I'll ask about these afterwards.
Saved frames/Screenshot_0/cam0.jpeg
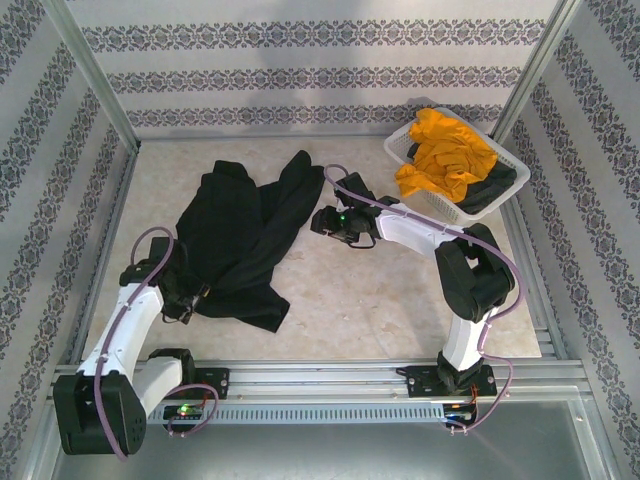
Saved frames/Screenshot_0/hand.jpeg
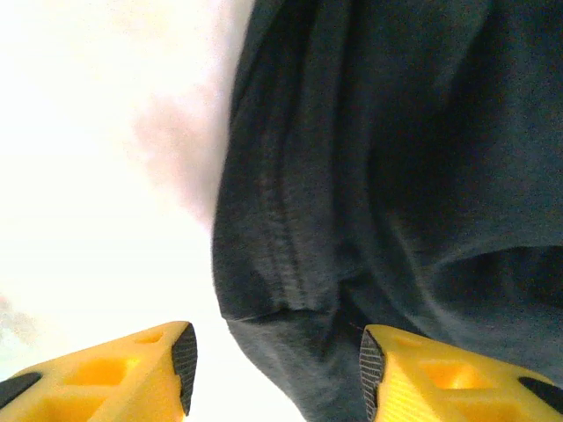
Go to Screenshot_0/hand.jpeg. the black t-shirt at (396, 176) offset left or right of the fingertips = Right: 4.2 centimetres
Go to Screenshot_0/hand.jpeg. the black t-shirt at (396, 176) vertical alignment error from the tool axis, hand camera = Up: 3.0 centimetres
